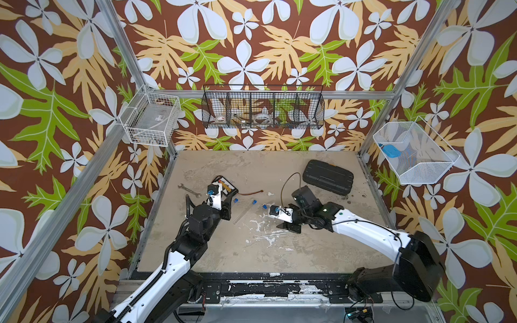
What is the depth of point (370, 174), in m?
1.189
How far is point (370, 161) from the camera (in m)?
1.186
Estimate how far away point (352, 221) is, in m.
0.537
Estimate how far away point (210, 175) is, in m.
1.119
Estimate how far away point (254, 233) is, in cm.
91.3
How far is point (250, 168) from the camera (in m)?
1.162
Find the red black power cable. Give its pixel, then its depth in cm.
(262, 190), 104.8 cm
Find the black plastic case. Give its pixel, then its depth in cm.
(318, 174), 105.0 cm
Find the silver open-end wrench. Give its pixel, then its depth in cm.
(197, 195), 103.1 cm
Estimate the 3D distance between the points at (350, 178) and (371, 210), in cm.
18.2
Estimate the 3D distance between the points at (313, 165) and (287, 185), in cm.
18.3
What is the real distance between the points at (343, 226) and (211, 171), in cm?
79.8
